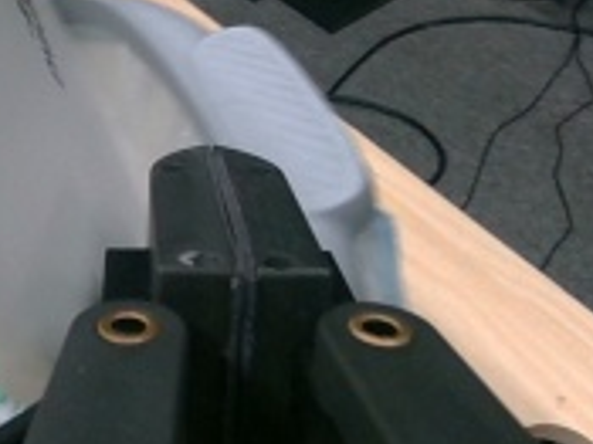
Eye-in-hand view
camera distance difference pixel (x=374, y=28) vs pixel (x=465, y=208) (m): 0.28
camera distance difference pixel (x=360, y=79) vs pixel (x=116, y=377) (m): 1.53
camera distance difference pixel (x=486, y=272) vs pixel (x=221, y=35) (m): 0.27
